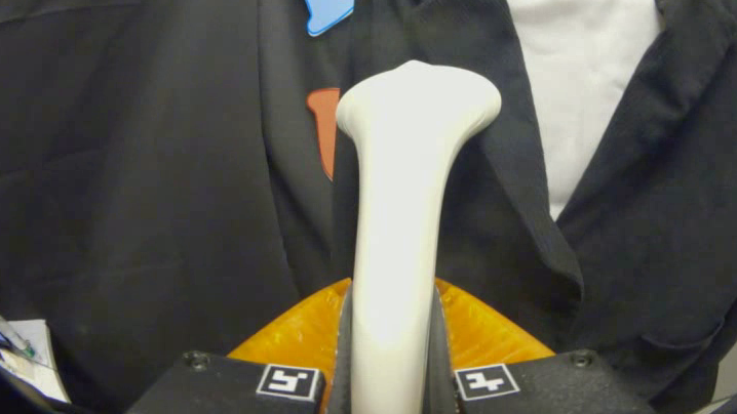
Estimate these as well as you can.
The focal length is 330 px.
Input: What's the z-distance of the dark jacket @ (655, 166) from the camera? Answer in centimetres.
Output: 15.4 centimetres
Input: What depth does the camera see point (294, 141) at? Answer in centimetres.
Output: 83.5 centimetres
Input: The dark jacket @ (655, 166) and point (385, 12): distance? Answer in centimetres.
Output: 26.3 centimetres
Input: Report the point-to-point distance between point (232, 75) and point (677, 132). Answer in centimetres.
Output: 88.4 centimetres
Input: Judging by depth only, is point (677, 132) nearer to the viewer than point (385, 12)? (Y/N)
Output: Y
